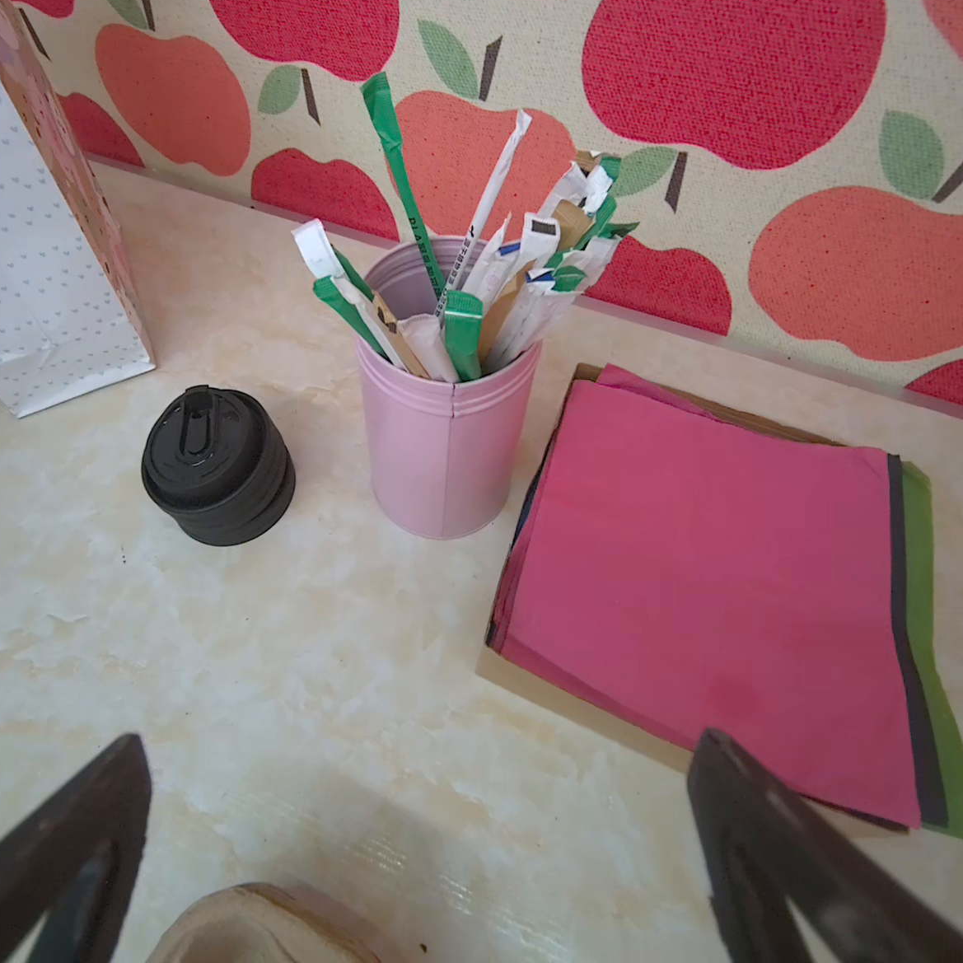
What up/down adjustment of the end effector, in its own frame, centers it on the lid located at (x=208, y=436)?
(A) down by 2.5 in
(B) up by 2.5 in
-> A
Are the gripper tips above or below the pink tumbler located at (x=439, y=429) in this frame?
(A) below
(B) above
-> A
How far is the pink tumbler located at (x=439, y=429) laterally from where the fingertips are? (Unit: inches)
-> Right by 0.5 in
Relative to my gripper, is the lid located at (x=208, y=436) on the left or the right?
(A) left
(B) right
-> A
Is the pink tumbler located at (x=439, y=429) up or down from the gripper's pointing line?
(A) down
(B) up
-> A
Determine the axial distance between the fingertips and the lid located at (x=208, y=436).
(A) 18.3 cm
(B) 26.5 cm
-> B
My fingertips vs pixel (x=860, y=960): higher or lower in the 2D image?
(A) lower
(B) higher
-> B
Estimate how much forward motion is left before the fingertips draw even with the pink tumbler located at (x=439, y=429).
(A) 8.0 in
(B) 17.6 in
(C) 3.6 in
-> A
